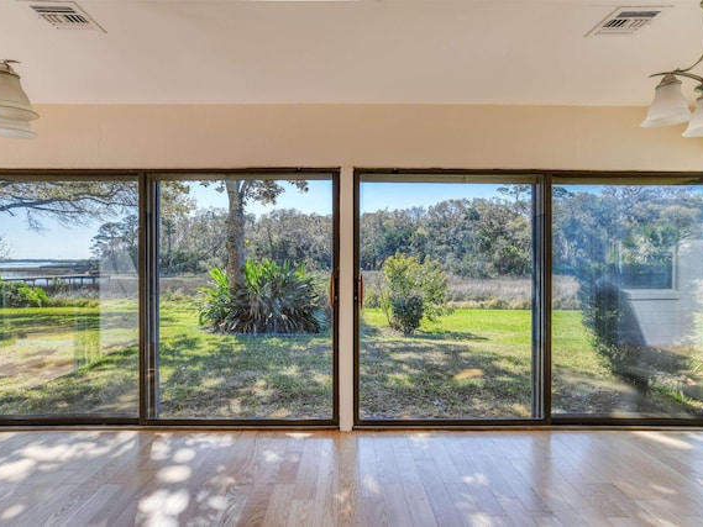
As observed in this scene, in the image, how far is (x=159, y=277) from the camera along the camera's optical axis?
356 centimetres

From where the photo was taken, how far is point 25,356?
357 cm

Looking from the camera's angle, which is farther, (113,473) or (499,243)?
(499,243)

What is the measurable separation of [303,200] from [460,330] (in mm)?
1749

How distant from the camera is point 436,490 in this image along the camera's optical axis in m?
2.58

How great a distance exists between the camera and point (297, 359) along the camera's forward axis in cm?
359

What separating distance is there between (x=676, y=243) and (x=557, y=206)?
1073 millimetres

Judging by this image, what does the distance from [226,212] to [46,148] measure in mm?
1539

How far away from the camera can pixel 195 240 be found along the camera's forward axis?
3576 millimetres

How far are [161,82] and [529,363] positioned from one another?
12.1 feet

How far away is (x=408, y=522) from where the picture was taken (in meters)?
2.25

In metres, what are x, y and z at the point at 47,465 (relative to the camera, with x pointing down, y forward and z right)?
(1.38, 2.83, -2.07)

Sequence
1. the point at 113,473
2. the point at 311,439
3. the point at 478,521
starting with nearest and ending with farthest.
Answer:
the point at 478,521, the point at 113,473, the point at 311,439

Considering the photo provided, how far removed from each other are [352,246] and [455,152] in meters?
1.15

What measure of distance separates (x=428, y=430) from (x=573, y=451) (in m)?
1.07

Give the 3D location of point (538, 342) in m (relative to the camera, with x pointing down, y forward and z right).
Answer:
(0.67, 3.61, 1.59)

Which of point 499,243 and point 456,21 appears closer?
point 456,21

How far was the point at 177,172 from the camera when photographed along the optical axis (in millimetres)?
3518

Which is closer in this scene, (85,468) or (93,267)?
(85,468)

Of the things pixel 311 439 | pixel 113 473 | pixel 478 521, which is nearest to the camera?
pixel 478 521

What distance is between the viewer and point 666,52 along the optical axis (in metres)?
2.68

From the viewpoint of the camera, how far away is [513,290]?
3.64m

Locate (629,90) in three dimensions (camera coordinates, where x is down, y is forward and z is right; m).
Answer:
(-1.31, 3.23, 2.11)
